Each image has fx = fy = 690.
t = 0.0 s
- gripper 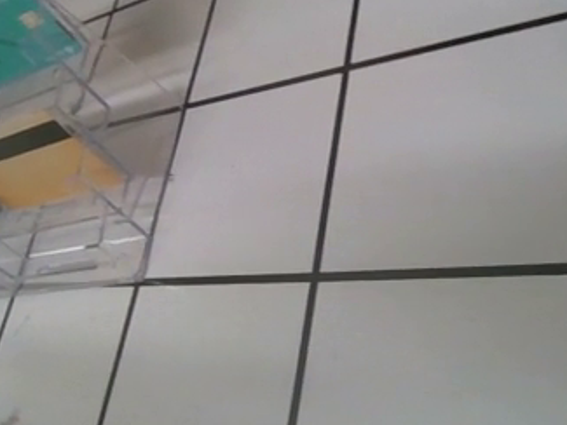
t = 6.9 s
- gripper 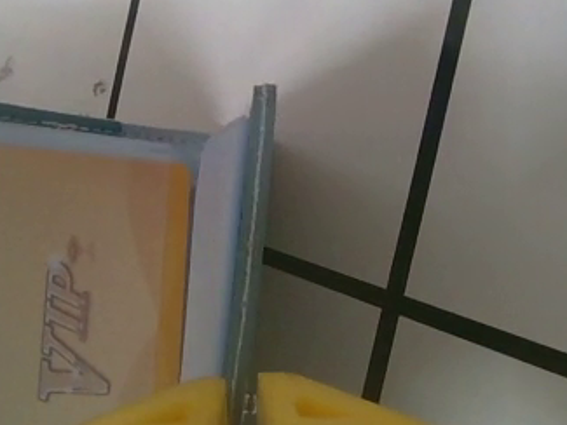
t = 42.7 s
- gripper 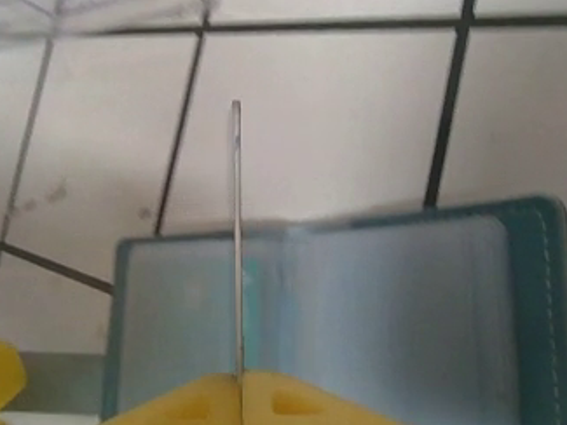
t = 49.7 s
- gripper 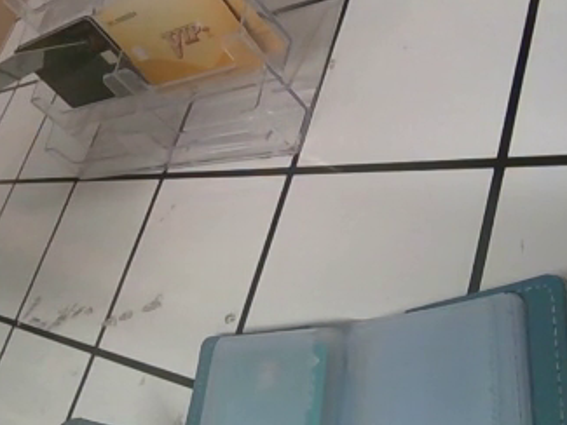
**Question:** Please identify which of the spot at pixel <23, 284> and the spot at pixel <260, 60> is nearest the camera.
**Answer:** the spot at pixel <260, 60>

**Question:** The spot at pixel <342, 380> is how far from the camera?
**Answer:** about 9.1 inches

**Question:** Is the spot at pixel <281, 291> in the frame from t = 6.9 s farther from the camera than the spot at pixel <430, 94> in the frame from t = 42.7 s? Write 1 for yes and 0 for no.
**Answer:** 0

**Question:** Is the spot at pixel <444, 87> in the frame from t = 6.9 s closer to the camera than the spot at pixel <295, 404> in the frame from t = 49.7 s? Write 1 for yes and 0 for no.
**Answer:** 1

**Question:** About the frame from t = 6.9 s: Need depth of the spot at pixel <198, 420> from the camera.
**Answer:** about 3.0 inches

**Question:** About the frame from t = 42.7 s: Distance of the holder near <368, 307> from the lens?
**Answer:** about 6.8 inches

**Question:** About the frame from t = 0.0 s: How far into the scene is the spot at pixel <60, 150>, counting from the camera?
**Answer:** about 12.4 inches

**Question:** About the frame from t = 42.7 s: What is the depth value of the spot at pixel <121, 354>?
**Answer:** about 9.1 inches

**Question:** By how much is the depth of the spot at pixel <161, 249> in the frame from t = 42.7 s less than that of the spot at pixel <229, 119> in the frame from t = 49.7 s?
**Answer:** 5.2 inches

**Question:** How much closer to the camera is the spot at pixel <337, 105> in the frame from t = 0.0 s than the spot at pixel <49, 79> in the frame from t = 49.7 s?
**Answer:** 3.5 inches

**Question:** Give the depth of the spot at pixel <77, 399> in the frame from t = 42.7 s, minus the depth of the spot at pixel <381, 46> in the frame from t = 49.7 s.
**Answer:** -2.6 inches

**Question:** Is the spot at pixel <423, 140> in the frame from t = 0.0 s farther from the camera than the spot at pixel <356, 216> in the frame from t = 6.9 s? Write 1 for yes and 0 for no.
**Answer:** 1

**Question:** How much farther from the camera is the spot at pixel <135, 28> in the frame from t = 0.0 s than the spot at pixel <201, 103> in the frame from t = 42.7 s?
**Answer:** 7.7 inches

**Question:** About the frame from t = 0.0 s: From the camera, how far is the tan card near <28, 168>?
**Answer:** about 13.1 inches

